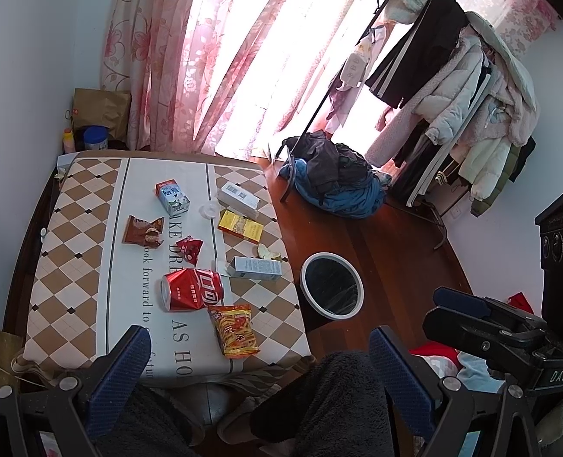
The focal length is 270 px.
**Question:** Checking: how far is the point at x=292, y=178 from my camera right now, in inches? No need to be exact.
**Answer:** 53

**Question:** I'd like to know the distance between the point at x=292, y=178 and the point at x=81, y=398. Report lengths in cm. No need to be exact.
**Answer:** 134

